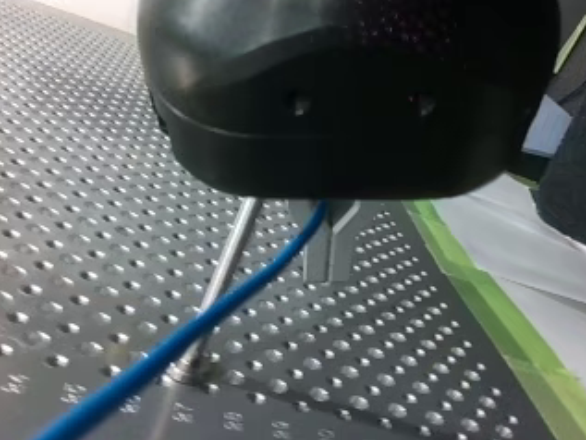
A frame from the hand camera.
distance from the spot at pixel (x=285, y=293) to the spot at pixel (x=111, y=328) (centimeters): 10.6
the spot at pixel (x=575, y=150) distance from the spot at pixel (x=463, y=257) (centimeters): 42.9
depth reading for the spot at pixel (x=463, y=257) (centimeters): 47.0
